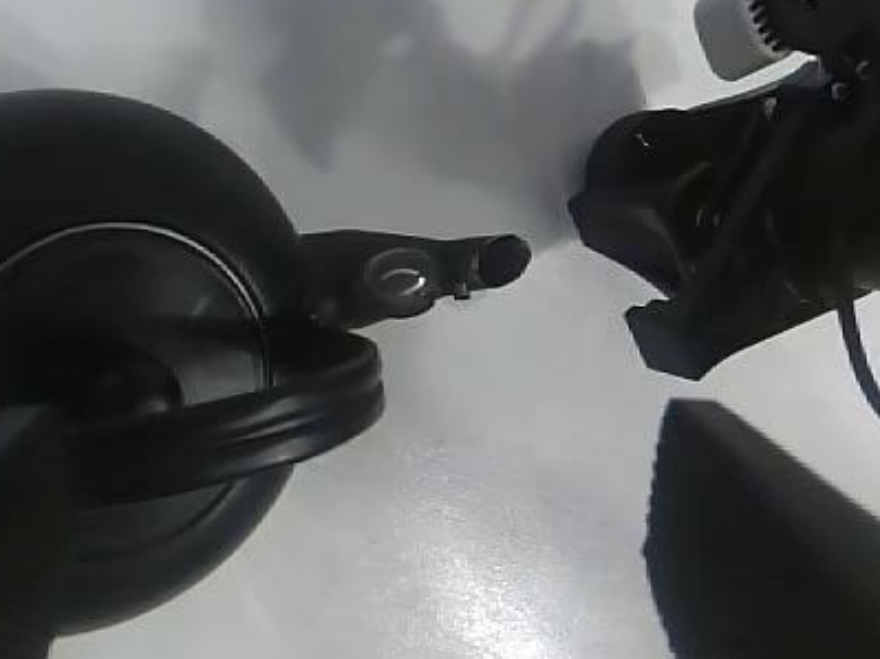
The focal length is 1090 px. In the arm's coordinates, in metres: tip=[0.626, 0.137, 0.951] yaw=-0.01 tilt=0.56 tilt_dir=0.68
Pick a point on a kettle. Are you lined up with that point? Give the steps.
Kettle: pixel (18, 331)
Spot straight below the gripper: (88, 333)
Offset right in the picture ≈ -0.014 m
Offset up in the picture ≈ 0.001 m
Picture right, in the arm's axes = (cos(yaw), sin(yaw)) = (cos(-0.01), sin(-0.01)) = (1.000, -0.010)
Picture up, in the arm's axes = (-sin(yaw), cos(yaw)) = (0.010, 1.000)
Move = offset right × picture right + offset up × picture up = -0.014 × (1.000, -0.010) + 0.001 × (0.010, 1.000) = (-0.014, 0.001) m
Target = tip + move = (0.626, 0.137) + (-0.014, 0.001) = (0.612, 0.138) m
Length of the move = √((-0.014)² + 0.001²) = 0.014 m
Lined up (within 0.02 m)? 0.014 < 0.02, so yes
